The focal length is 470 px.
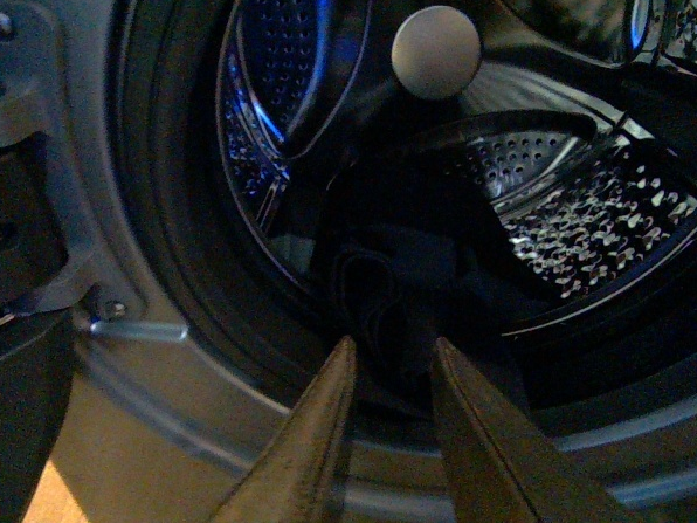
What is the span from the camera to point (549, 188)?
0.655 m

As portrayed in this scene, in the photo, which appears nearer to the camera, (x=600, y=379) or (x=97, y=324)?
(x=97, y=324)

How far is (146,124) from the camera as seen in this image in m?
0.194

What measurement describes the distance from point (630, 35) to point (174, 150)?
1.873ft

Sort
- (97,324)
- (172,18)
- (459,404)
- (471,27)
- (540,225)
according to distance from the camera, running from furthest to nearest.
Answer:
(540,225) > (471,27) > (97,324) > (172,18) > (459,404)

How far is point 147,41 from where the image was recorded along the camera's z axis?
0.577ft

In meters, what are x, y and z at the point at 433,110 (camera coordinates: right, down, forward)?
(0.112, -0.199, 0.617)

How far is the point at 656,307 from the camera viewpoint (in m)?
0.317

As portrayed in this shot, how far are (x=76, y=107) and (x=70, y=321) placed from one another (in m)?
0.104

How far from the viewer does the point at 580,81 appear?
1.922 ft

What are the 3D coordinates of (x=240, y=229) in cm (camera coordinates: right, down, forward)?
(-6.8, -2.0, 29.4)

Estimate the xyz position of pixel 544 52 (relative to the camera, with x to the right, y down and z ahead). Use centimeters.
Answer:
(23.8, -25.5, 56.8)

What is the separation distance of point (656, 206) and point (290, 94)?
45.5 cm

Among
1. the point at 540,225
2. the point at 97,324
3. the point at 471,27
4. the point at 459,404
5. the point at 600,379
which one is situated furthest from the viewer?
the point at 540,225

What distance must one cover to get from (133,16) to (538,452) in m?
0.192

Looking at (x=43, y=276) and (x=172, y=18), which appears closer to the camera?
(x=172, y=18)

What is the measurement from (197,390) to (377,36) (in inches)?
18.04

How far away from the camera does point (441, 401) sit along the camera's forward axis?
0.090 m

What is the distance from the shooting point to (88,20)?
174 millimetres

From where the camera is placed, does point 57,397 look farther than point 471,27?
No

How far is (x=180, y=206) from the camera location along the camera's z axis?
22.1cm

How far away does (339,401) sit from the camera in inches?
2.98

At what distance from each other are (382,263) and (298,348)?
77 mm
